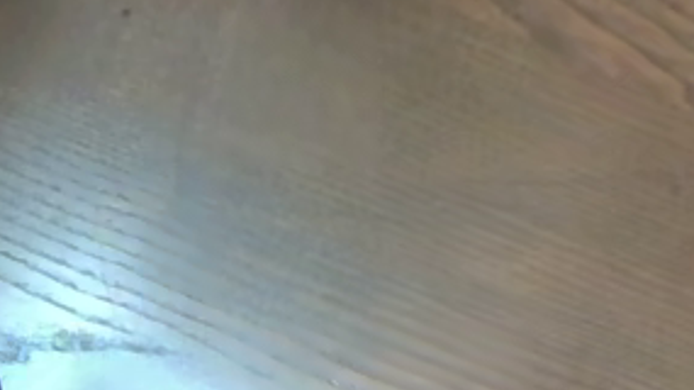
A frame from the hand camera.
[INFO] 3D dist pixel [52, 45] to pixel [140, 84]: 0.038 m
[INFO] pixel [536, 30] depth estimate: 0.352 m
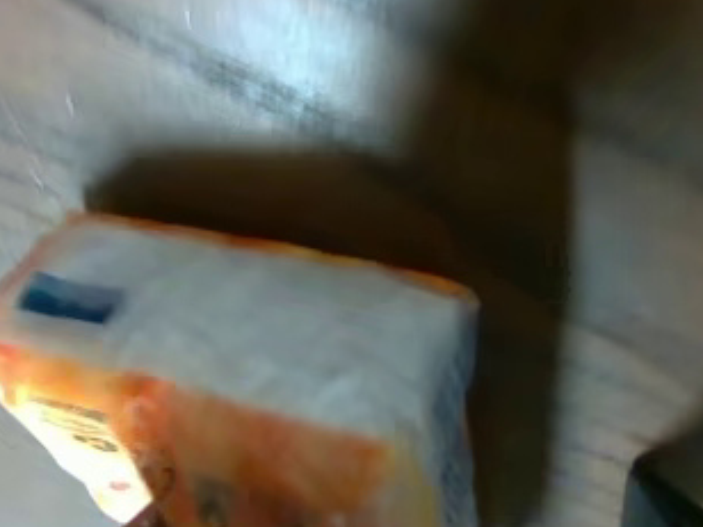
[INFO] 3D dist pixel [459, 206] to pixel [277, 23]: 0.025 m
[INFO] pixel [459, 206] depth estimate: 0.076 m
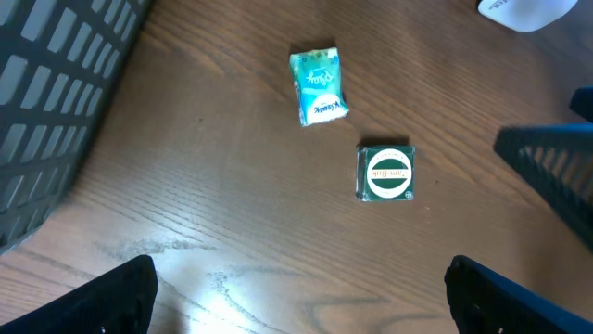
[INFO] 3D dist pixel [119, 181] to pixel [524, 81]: 0.517 m
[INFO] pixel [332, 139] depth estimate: 0.356 m
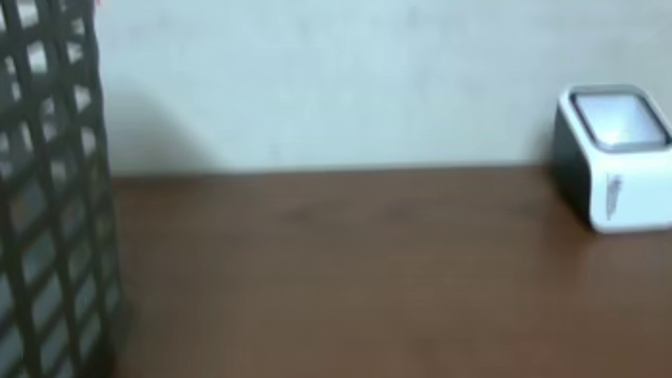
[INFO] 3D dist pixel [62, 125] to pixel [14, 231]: 0.062 m
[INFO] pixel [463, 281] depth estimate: 0.445 m
